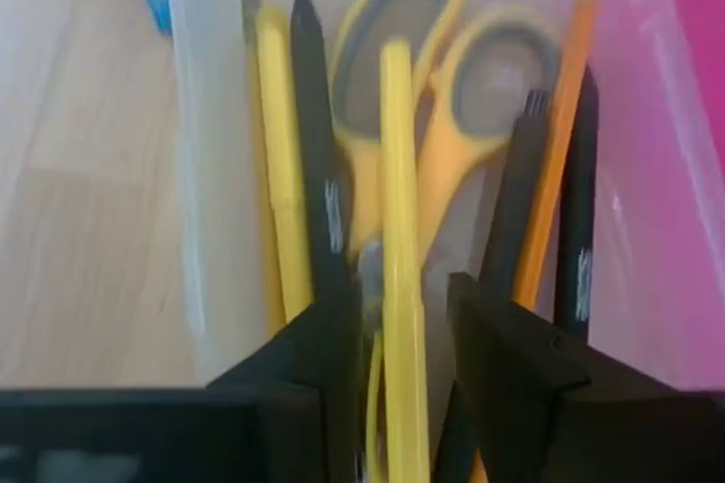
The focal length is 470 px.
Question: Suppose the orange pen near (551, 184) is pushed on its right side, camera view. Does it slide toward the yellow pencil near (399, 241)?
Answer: Yes.

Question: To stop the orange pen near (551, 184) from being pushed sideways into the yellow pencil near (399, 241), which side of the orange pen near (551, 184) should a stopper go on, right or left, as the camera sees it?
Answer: Left.

